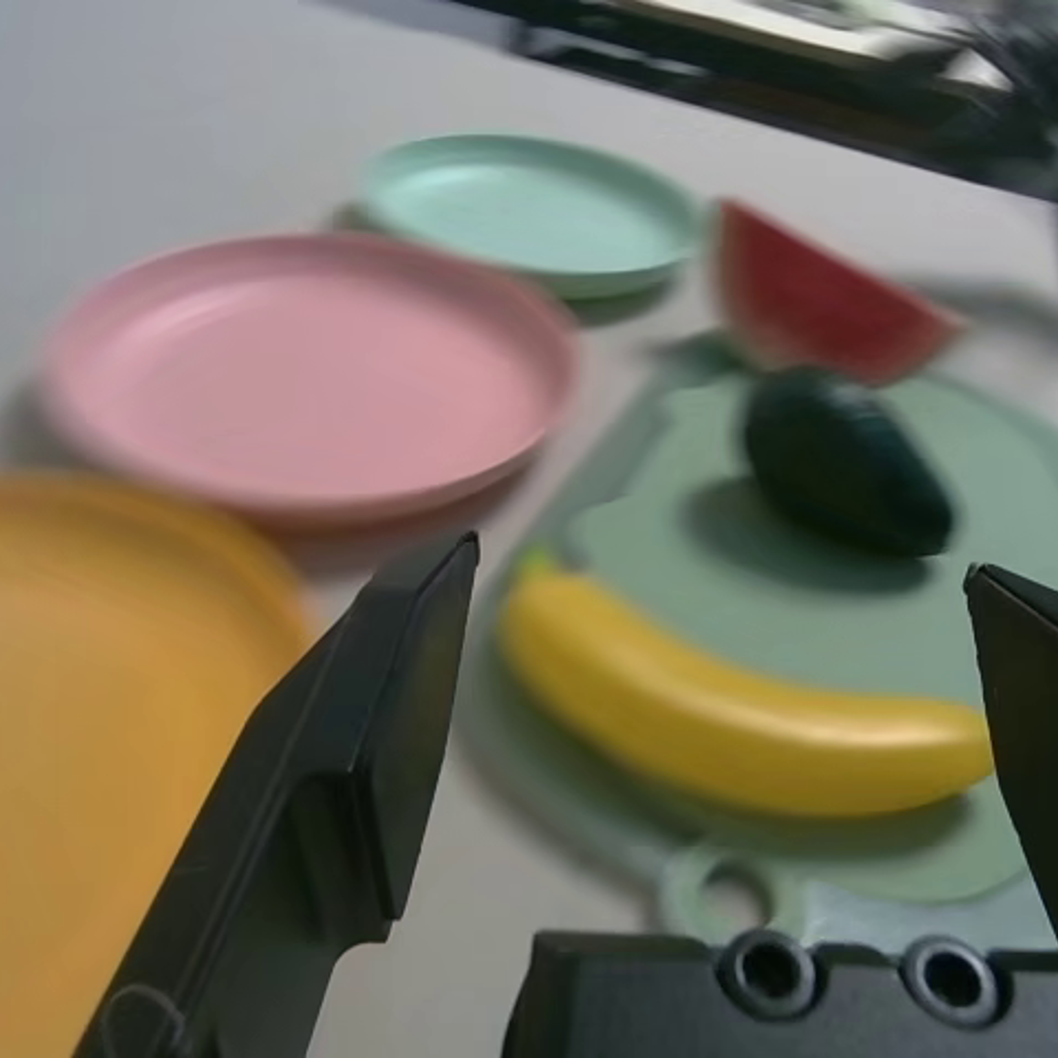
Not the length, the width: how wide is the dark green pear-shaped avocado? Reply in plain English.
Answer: roughly 2.0 inches
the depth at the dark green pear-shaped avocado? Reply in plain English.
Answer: 12.0 inches from the camera.
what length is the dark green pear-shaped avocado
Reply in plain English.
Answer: Around 3.2 inches, longest side.
